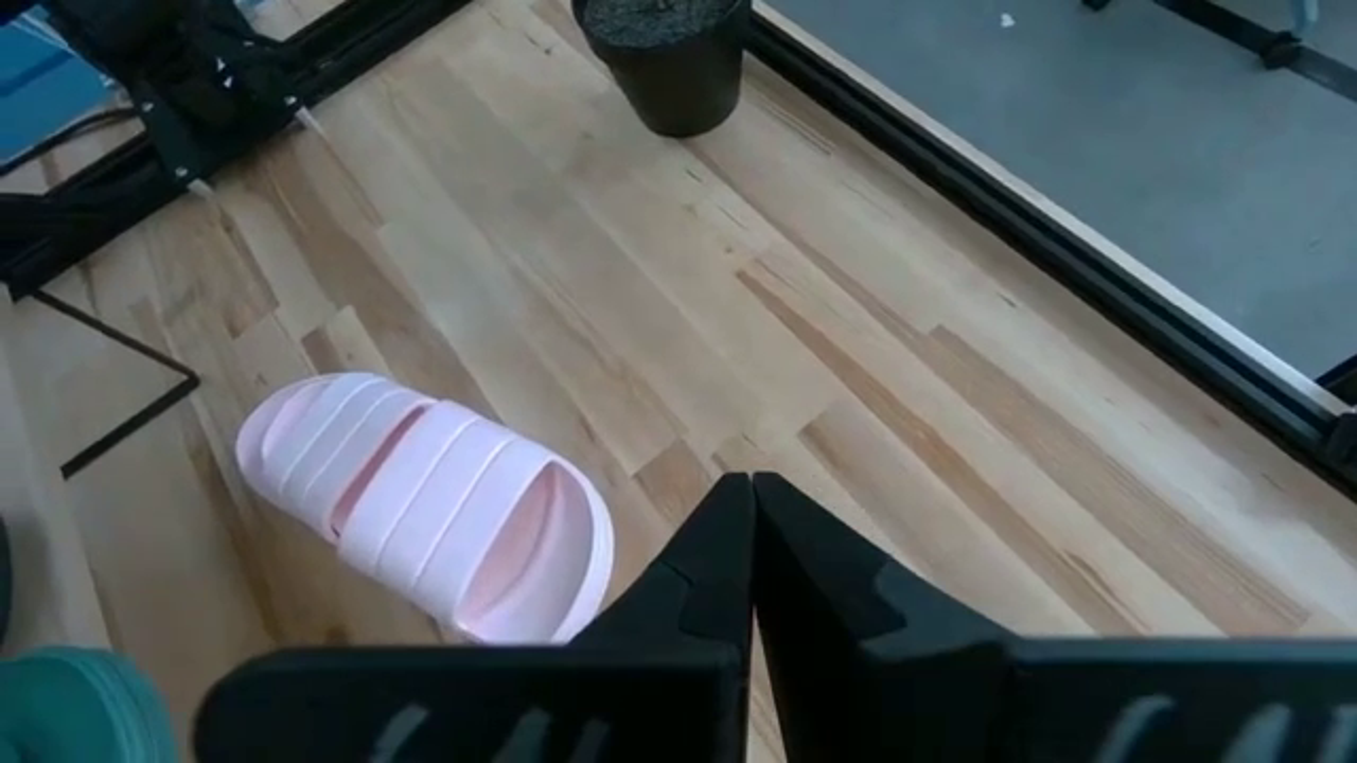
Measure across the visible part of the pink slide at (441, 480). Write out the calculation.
Real size ≈ 9.2 cm
Opposite edges: (384, 582), (478, 416)
Size in pixels = √((478 - 384)² + (582 - 416)²) = 191 px
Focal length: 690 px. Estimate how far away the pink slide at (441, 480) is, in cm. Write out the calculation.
Depth = focal length × real size / size in pixels = 690 × 9.2 / 191 = 33.2 cm
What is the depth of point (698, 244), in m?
0.490
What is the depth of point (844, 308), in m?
0.447
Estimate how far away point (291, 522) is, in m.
0.452
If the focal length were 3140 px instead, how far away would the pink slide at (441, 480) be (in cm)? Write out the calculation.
Depth = focal length × real size / size in pixels = 3140 × 9.2 / 191 = 151.2 cm
